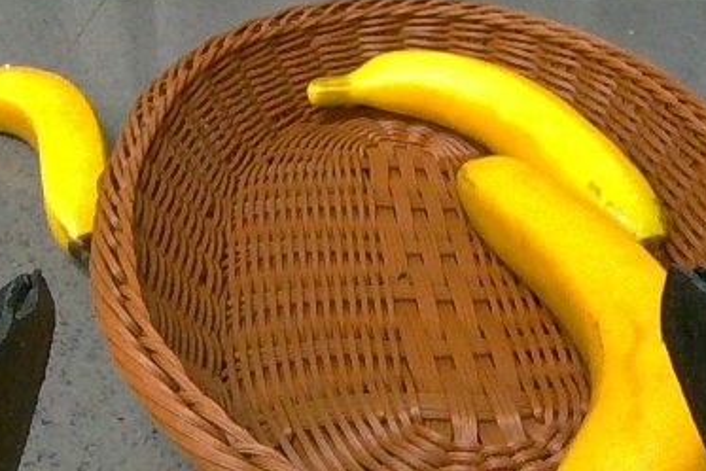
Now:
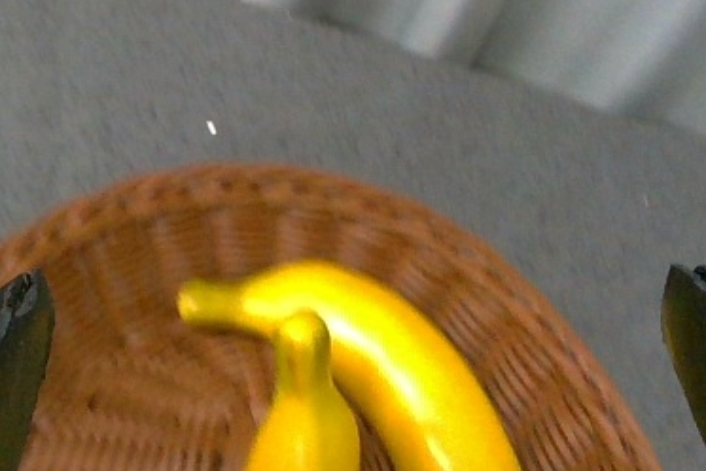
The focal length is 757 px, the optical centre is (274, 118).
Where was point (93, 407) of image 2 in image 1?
[271, 161]
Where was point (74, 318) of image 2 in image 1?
[243, 112]
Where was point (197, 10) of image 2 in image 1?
[259, 5]
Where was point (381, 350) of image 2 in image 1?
[452, 72]
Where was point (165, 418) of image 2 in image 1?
[323, 157]
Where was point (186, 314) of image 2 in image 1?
[315, 97]
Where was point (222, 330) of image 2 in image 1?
[343, 115]
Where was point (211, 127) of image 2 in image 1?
hidden
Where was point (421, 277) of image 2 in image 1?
[466, 41]
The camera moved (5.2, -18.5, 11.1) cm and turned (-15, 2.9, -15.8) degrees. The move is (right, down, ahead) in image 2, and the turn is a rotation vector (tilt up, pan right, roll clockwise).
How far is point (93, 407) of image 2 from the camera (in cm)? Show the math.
In image 1: (271, 161)
Lens distortion: small
With the camera's turn undone = (271, 161) rotated by (15, -2.9, 15.8) degrees = (248, -45)
Shift in y = -45 − 407 = -452 px
Pixels from centre = -45 − 118 = -163 px
Depth = (focal length × move down − pixels from centre × move ahead) ÷ shift = (757 × (-18.5) − (-163) × 11.1) ÷ (-452) = (-14004.5 − (-1809.3)) ÷ (-452) = -12195.2 ÷ (-452) = 27.0 cm
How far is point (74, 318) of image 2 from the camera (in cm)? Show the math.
In image 1: (243, 112)
Lens distortion: small
With the camera's turn undone = (243, 112) rotated by (15, -2.9, 15.8) degrees = (234, -103)
Shift in y = -103 − 318 = -421 px
Pixels from centre = -103 − 118 = -221 px
Depth = (focal length × move down − pixels from centre × move ahead) ÷ shift = (757 × (-18.5) − (-221) × 11.1) ÷ (-421) = (-14004.5 − (-2453.1)) ÷ (-421) = -11551.4 ÷ (-421) = 27.4 cm
